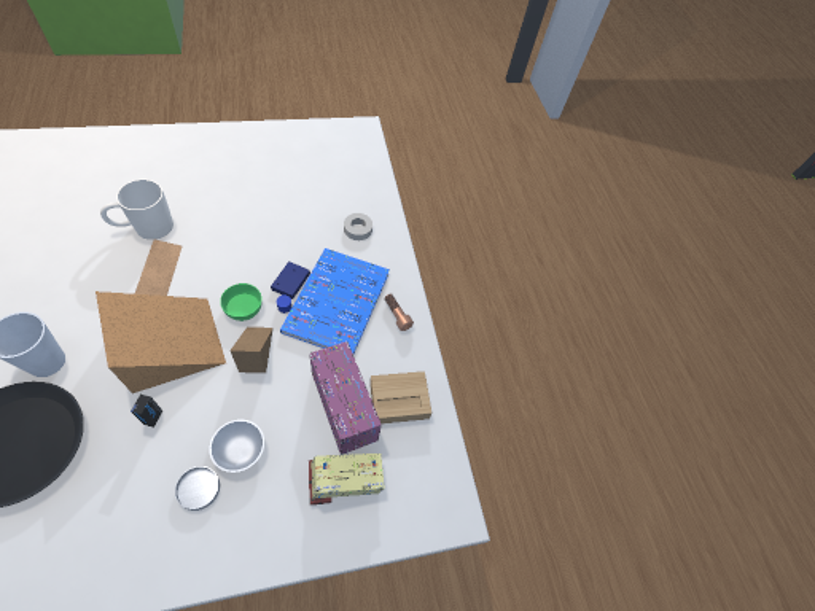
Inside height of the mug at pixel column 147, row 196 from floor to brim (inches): 3
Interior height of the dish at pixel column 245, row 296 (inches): 1
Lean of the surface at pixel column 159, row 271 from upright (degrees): 74
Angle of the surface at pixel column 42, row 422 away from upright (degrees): 90
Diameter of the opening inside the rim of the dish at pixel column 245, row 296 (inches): 3
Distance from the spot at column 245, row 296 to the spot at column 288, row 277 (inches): 4
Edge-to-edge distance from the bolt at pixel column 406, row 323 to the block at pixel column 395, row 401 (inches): 4
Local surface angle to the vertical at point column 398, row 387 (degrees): 90
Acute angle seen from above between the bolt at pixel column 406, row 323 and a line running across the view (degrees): 60
